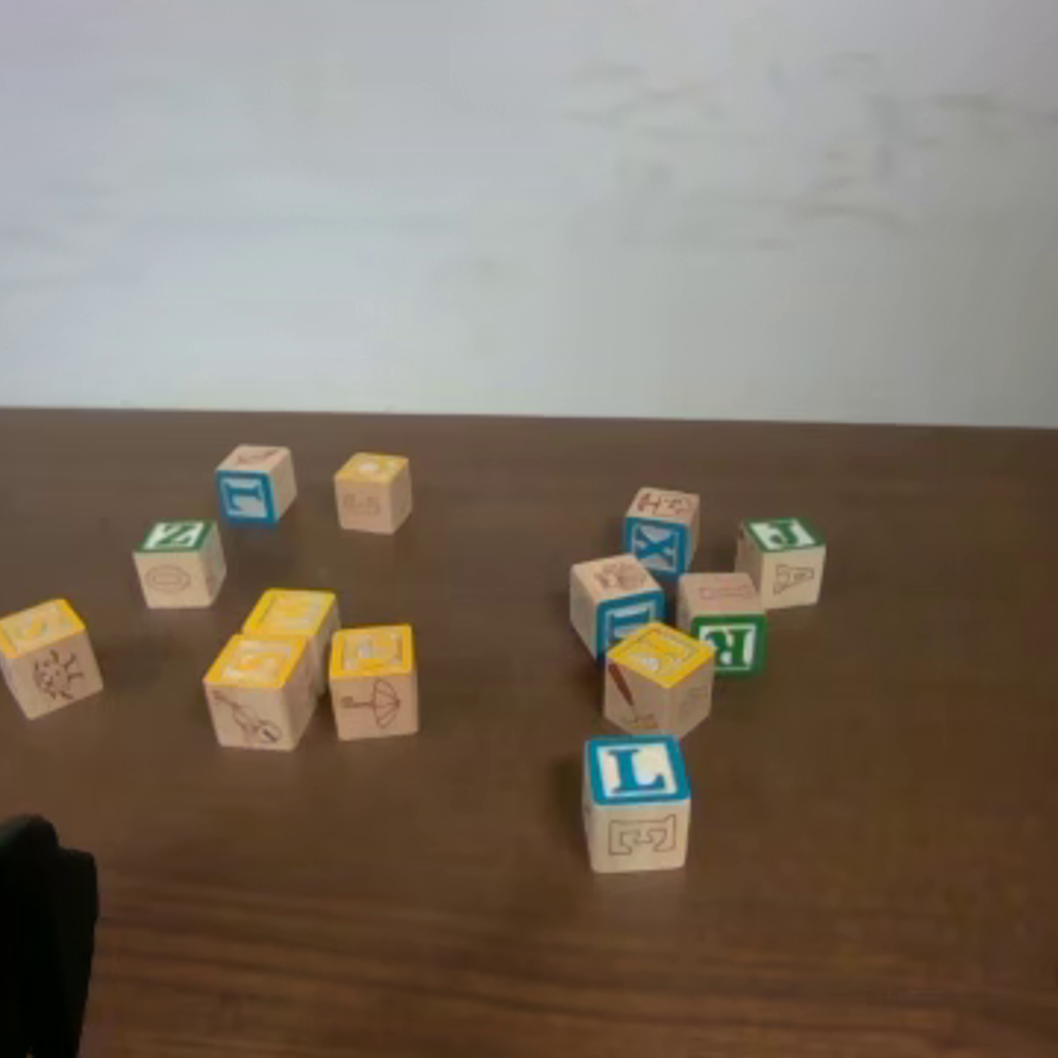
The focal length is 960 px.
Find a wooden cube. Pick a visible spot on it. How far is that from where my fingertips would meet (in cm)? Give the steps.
Where the fingertips would meet: pixel (533, 876), depth ≈ 9.5 cm
Wooden cube: pixel (45, 648), depth ≈ 37.3 cm
Ahead = object depth - fingertip depth = 37.3 - 9.5 = 27.8 cm
Right of the fingertips ≈ -19.2 cm
Down from the fingertips ≈ 1.3 cm
Straight-line distance = sqrt(ahead^2 + right^2 + down^2) = sqrt(27.8^2 + (-19.2)^2 + 1.3^2) = 33.8 cm
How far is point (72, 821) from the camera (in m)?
0.33
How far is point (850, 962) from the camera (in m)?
0.28
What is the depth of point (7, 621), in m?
0.38
